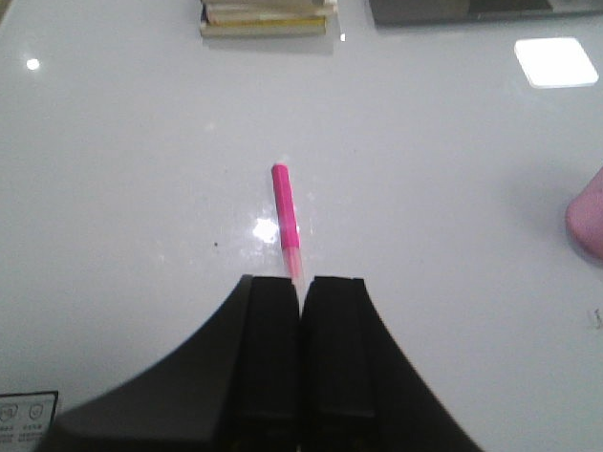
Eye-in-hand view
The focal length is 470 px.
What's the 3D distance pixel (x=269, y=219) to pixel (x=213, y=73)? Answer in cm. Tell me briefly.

The straight-line distance between pixel (x=269, y=219) and pixel (x=213, y=73) is 21.3 cm.

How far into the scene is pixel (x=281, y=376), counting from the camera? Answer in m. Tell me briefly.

From the viewpoint of this photo, pixel (x=281, y=376) is 0.081 m away.

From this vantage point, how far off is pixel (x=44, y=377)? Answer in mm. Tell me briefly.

The distance from the camera to pixel (x=44, y=377) is 358 mm.

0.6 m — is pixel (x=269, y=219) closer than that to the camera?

yes

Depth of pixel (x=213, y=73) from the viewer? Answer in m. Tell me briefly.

Relative to the camera, pixel (x=213, y=73) sits at a depth of 0.533 m.

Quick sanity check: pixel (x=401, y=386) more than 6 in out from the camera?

no

